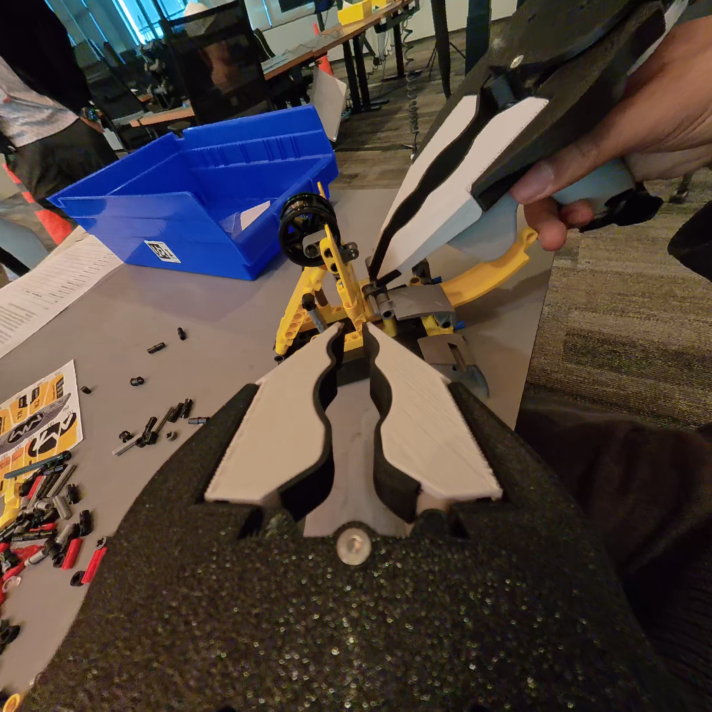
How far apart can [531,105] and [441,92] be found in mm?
4115

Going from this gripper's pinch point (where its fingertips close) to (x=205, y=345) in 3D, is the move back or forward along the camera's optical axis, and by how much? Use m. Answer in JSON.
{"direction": "forward", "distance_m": 0.132}

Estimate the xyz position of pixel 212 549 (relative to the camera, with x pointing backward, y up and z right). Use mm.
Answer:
(-55, -36, -26)

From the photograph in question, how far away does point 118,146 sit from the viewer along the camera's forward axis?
3359 millimetres

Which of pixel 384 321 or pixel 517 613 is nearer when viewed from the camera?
pixel 517 613

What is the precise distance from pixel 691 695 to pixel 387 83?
208.01 inches

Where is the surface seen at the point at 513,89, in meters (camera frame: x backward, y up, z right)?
(-0.146, 0.130, 0.077)

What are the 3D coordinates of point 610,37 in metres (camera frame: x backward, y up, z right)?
(-0.106, 0.113, 0.090)

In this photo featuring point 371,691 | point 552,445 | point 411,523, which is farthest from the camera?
point 552,445

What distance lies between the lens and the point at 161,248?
1.163ft

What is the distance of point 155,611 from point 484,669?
47 millimetres

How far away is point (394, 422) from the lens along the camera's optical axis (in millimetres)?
82

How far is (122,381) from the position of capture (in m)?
0.279

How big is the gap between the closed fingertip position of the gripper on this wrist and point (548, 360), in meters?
1.067

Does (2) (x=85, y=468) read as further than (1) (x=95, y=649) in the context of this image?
Yes

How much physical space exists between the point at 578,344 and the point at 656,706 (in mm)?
1209

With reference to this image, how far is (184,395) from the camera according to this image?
249 millimetres

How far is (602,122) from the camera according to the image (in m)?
0.124

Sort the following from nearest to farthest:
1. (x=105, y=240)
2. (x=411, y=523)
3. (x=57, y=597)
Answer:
(x=411, y=523)
(x=57, y=597)
(x=105, y=240)

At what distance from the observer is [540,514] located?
0.061m

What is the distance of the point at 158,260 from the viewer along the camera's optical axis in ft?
1.267

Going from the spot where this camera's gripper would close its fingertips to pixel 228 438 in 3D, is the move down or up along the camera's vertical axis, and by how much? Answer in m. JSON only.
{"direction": "down", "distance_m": 0.035}

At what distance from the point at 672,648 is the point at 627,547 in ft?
0.222

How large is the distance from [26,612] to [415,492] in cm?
25.3

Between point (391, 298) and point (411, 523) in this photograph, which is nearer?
point (411, 523)

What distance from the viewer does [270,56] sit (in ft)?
10.003

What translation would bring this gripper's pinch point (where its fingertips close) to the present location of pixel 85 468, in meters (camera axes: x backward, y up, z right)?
(-0.073, -0.100, -0.204)
